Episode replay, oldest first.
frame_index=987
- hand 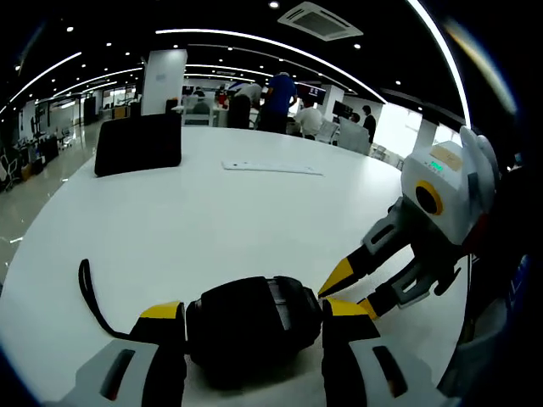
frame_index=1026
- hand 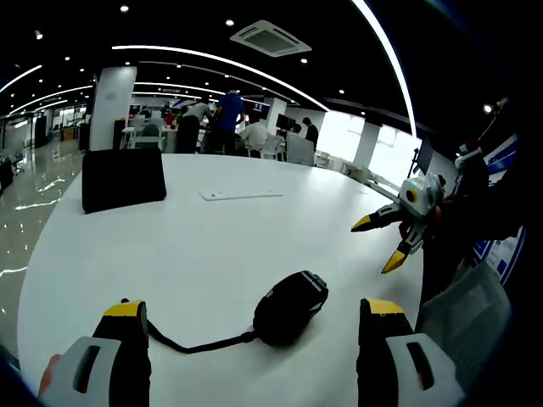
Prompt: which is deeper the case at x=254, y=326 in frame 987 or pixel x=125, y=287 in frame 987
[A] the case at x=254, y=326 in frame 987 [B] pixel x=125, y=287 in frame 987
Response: B

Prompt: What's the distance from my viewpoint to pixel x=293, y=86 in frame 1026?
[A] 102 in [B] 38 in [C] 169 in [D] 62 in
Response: C

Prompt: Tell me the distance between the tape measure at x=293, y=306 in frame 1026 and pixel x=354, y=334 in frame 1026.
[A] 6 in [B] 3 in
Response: A

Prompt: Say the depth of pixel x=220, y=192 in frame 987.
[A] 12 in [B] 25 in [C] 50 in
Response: A

